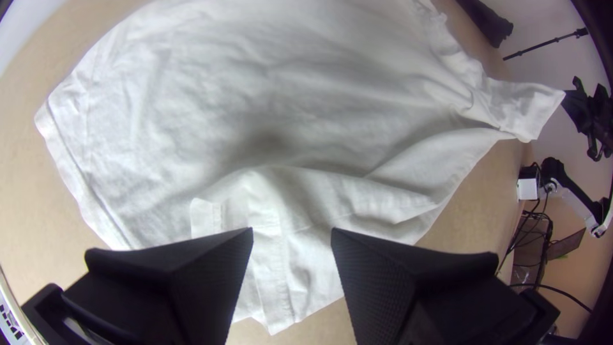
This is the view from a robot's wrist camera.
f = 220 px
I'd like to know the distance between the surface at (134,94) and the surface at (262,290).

18.1 centimetres

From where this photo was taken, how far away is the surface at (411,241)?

18.4 centimetres or so.

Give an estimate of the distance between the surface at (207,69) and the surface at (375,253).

Straight line: 16.4 centimetres.

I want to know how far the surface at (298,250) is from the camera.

14.9 centimetres or so.

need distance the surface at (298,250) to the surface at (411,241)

approx 11.7 centimetres

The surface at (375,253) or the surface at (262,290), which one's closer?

The surface at (375,253) is closer to the camera.

